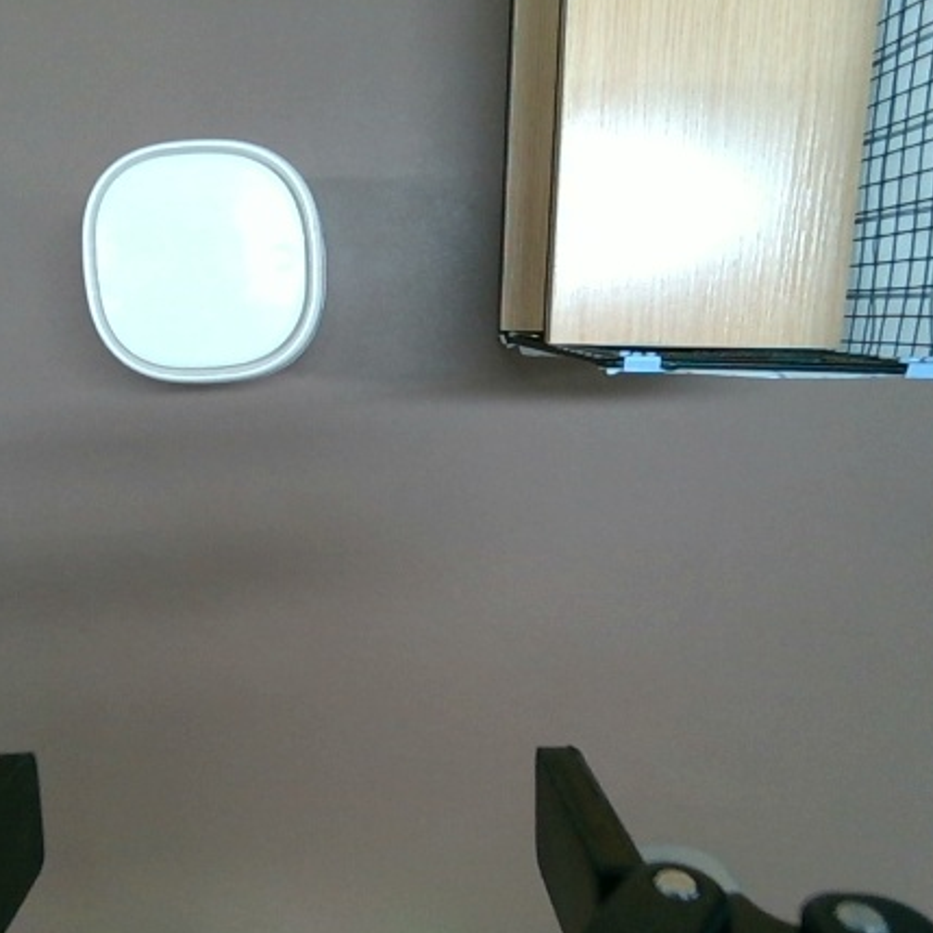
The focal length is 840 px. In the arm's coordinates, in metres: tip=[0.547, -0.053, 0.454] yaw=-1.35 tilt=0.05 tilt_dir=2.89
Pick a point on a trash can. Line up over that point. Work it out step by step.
Trash can: pixel (205, 262)
Spot straight below the gripper: (352, 418)
Offset right in the picture ≈ -0.076 m
Offset up in the picture ≈ 0.106 m
Picture right, in the arm's axes = (cos(yaw), sin(yaw)) = (cos(-1.35), sin(-1.35)) = (0.219, -0.976)
Picture up, in the arm's axes = (-sin(yaw), cos(yaw)) = (0.976, 0.219)
Move = offset right × picture right + offset up × picture up = -0.076 × (0.219, -0.976) + 0.106 × (0.976, 0.219) = (0.087, 0.097) m
New position = tip + move = (0.547, -0.053) + (0.087, 0.097) = (0.634, 0.044) m
Length of the move = √(0.087² + 0.097²) = 0.130 m
Lined up already (within 0.02 m)? 0.130 ≥ 0.02, so no
